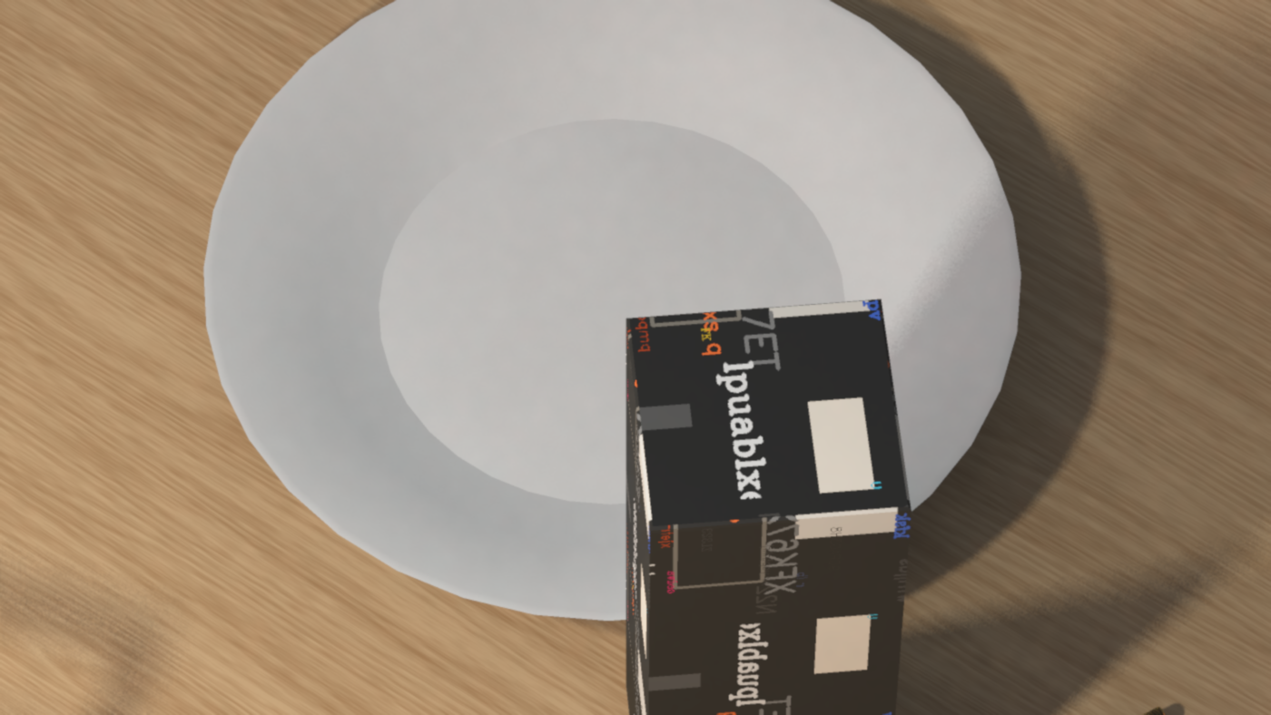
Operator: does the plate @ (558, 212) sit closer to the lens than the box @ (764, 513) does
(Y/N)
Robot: N.
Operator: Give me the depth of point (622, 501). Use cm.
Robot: I'd say 178 cm.
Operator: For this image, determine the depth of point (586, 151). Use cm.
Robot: Maybe 185 cm.
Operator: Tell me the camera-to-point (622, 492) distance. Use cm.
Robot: About 178 cm from the camera.
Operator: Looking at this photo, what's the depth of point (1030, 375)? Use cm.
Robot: 181 cm from the camera.
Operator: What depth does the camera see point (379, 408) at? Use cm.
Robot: The camera is 179 cm from point (379, 408).
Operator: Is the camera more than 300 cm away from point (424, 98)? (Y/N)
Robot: N.
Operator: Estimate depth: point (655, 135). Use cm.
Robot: Estimated at 186 cm.
